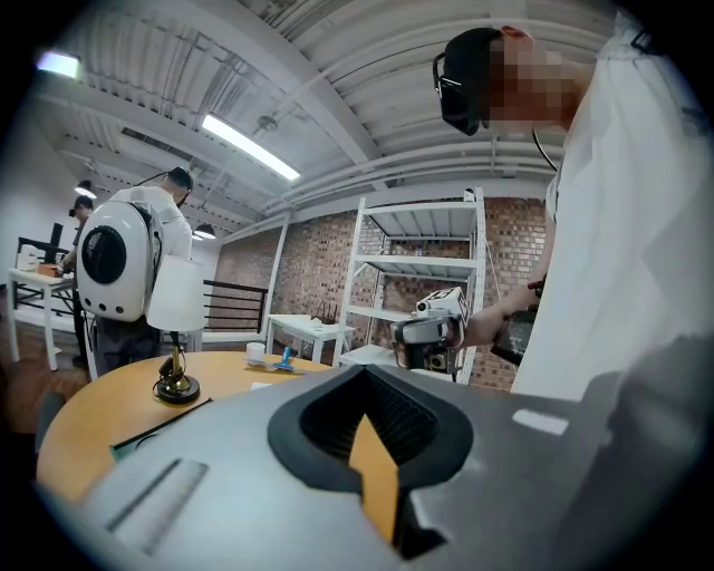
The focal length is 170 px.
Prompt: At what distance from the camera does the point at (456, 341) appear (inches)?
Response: 9.6

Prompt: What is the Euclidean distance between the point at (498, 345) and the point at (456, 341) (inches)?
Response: 4.2

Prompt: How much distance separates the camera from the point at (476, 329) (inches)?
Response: 10.6

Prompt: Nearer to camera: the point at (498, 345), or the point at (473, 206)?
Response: point at (498, 345)

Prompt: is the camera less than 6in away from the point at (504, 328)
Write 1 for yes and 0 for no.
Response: 0

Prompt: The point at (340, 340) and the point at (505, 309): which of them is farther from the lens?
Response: point at (340, 340)

